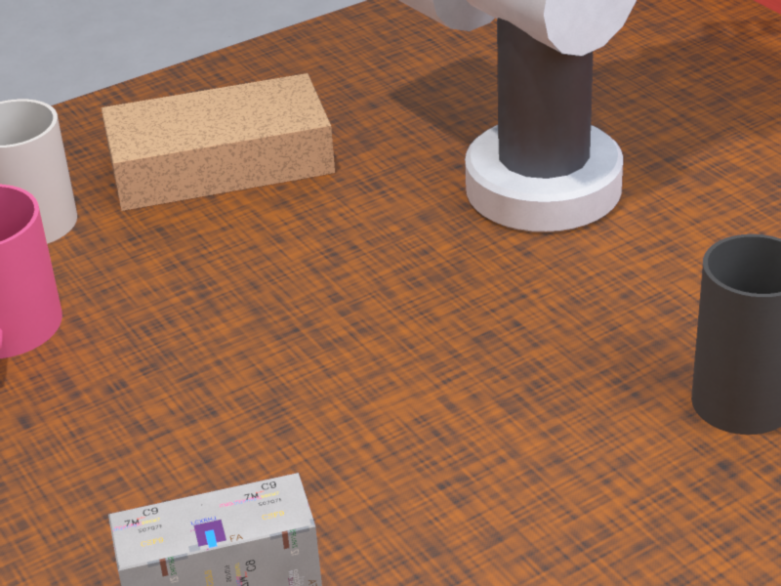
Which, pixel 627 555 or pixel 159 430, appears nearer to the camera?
pixel 627 555

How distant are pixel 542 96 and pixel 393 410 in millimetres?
273

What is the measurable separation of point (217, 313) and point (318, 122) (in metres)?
0.206

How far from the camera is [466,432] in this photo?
3.408 ft

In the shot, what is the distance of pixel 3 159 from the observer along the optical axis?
1.186 m

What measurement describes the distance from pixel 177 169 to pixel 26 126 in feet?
0.400

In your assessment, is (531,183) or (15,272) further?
(531,183)

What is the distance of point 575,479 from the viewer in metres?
0.999

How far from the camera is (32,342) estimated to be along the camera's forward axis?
3.704ft

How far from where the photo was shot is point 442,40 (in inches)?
58.01

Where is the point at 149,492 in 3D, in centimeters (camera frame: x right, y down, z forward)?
(-15.3, 12.7, 100.8)

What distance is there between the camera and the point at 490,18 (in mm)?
1256

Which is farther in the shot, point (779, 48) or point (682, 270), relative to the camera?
point (779, 48)

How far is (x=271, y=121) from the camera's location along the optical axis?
50.38 inches

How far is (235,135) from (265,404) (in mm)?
282

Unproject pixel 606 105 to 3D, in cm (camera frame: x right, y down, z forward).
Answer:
(18.6, -16.1, 136.4)

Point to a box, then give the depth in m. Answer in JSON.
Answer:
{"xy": [218, 141], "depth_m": 1.260}

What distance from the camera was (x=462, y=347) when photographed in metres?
1.110
